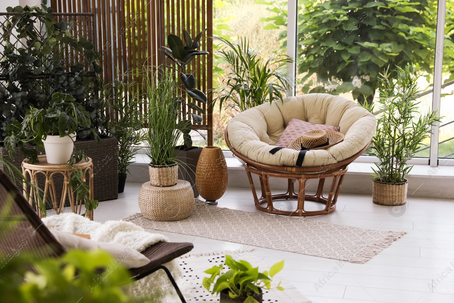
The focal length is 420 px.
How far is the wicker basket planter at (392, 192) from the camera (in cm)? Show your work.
Opposite edges: (372, 192), (407, 192)
True size ≈ 30.1 cm
Size in the image = 407 - 372 = 35 px
Distance = focal length * true size / size in the image = 420 * 30.1 / 35 = 361.2 cm
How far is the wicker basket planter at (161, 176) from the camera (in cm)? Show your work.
Opposite edges: (149, 174), (177, 174)
True size ≈ 22.1 cm
Size in the image = 177 - 149 = 28 px
Distance = focal length * true size / size in the image = 420 * 22.1 / 28 = 331.5 cm
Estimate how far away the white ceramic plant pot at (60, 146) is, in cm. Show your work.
Opposite edges: (41, 139), (75, 139)
True size ≈ 21.6 cm
Size in the image = 75 - 41 = 34 px
Distance = focal length * true size / size in the image = 420 * 21.6 / 34 = 266.8 cm
